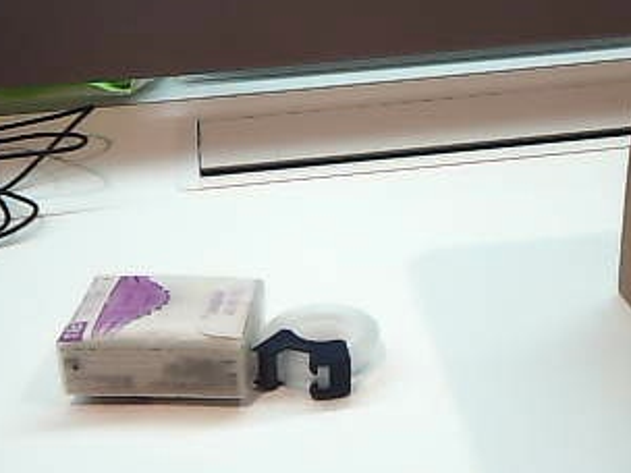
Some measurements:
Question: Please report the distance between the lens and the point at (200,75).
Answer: about 70.4 centimeters

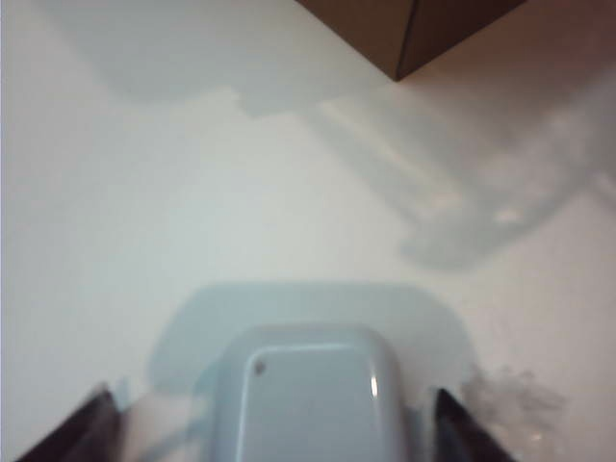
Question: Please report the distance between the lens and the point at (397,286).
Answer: about 12.6 centimeters

